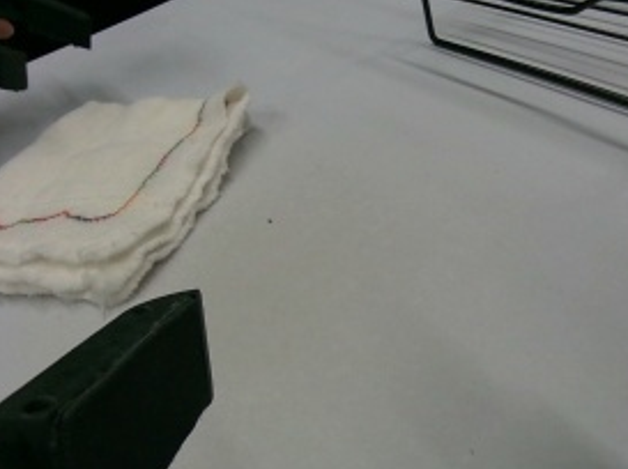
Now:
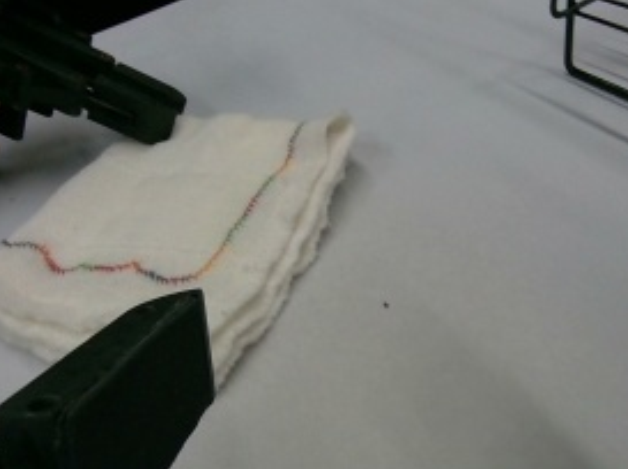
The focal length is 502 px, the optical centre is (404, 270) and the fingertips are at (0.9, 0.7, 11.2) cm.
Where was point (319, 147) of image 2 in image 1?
[220, 112]
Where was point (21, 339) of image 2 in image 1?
out of view
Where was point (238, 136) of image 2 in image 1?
[155, 114]
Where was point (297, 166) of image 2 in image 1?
[203, 130]
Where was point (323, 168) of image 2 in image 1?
[223, 128]
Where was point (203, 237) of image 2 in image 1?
[122, 187]
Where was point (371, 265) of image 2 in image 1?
[262, 196]
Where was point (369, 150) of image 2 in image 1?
[267, 117]
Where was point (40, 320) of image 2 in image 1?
out of view
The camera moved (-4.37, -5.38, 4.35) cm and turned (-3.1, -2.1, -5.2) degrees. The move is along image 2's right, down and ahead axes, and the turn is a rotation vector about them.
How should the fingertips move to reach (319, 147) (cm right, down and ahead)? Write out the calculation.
Match in image 1: (220, 112)
Lens distortion: small
Corrected for the turn = (220, 112) rotated by (3.1, 2.1, 5.2) degrees = (254, 68)
Shift in y = 68 - 147 = -79 px
Pixels from centre = 68 - 270 = -202 px
Depth = (focal length * move down - pixels from centre * move ahead) / shift = (502 * (-5.38) - (-202) * 4.35) / (-79) = (-2700.76 - (-878.7)) / (-79) = -1822.06 / (-79) = 23.1 cm
Right of the camera = (x - centre x) * depth / focal length = (319 - 404) * 23.1 / 502 = -3.9 cm
Down from the camera = (y - centre y) * depth / focal length = (147 - 270) * 23.1 / 502 = -5.7 cm
Offset = (right, down, depth) - fingertips = (-3.9, -5.7, 23.1) - (0.9, 0.7, 11.2) = (-4.8, -6.4, 11.9) cm
Between the fingers? no
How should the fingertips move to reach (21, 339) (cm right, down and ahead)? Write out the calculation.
Match in image 1: out of view, so can't triangulate
Depth by eye ≈ 19.7 cm
Right of the camera ≈ -15.2 cm
Down from the camera ≈ 2.7 cm
Offset = (right, down, depth) - fingertips = (-15.2, 2.7, 19.7) - (0.9, 0.7, 11.2) = (-16.1, 2.0, 8.5) cm
Between the fingers? no
